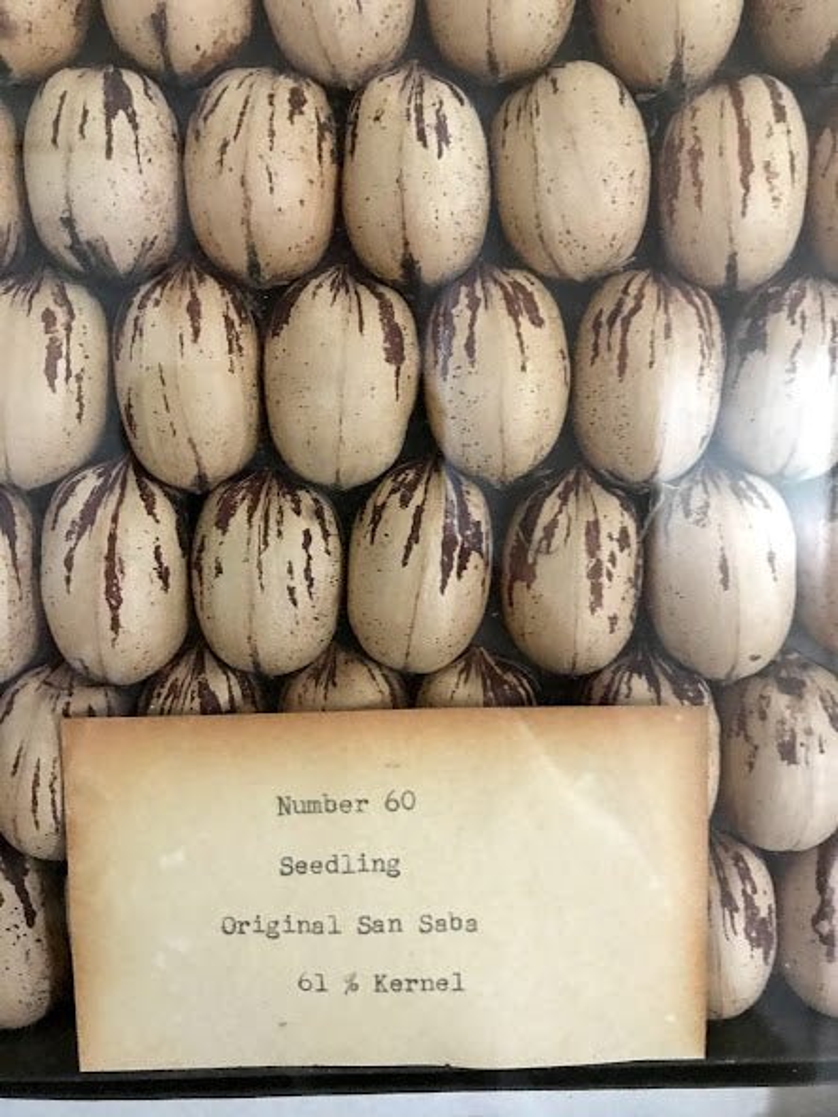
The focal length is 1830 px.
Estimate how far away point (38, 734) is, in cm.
25.9
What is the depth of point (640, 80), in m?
0.250
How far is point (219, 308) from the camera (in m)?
0.250
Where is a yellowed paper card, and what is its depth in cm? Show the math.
Position in the image: (387, 885)
Edge pixels: (70, 891), (704, 880)
Span in pixels = sqrt((704 - 70)^2 + (891 - 880)^2) = 634 px
True span ≈ 9.0 cm
Distance from the camera = focal length * true span / span in pixels = 1830 * 9.0 / 634 = 26.0 cm
